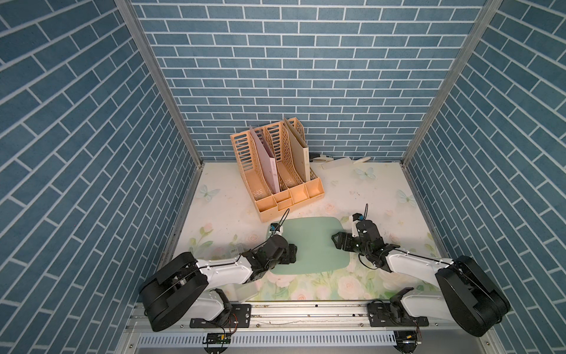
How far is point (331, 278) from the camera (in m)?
0.838
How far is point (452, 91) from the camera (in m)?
0.918
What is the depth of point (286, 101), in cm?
98.8
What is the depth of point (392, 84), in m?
0.932
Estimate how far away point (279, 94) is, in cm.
96.2
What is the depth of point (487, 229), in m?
0.748
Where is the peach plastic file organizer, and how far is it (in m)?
(273, 158), 0.824 m
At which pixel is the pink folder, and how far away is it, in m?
(268, 161), 0.831 m
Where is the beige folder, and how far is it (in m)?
(301, 152), 0.880 m
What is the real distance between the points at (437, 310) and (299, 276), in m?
0.460
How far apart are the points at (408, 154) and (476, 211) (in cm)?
50.7
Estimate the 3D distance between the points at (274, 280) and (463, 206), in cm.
79.0
